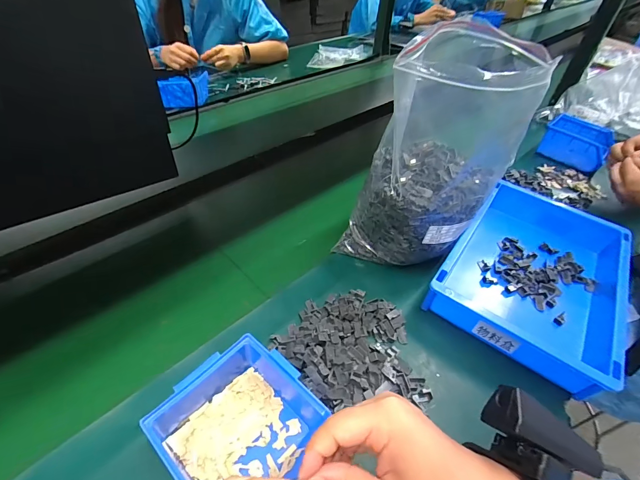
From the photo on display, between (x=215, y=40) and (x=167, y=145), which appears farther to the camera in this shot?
(x=215, y=40)

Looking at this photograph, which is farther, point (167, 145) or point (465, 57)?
point (167, 145)

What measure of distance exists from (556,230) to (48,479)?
73.1cm

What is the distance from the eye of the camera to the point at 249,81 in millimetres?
1091

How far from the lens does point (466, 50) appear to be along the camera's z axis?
41.6 cm

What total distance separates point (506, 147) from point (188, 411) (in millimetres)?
482

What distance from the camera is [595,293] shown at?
0.482m

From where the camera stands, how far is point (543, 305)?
1.516 feet

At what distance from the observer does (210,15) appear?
3.832ft

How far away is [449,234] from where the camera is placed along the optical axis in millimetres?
443

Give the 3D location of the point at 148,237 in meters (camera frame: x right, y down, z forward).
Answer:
(-0.311, -0.004, 0.592)

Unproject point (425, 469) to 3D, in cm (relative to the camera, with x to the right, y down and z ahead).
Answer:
(6.0, 13.1, 18.6)

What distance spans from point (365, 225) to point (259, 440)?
301mm

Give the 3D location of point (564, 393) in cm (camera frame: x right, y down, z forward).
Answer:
(28.9, 18.2, 38.5)

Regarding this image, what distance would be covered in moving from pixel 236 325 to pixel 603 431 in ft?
4.213

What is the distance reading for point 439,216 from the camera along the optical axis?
0.416 m

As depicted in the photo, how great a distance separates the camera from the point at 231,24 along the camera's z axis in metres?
1.203

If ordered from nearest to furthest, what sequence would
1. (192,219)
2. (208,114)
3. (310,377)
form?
(310,377) → (192,219) → (208,114)

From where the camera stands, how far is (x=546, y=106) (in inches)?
38.37

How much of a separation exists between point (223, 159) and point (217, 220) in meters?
0.424

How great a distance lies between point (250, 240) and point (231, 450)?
0.307 meters

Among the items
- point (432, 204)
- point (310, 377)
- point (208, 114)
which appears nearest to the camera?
point (310, 377)

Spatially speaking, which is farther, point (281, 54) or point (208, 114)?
point (281, 54)
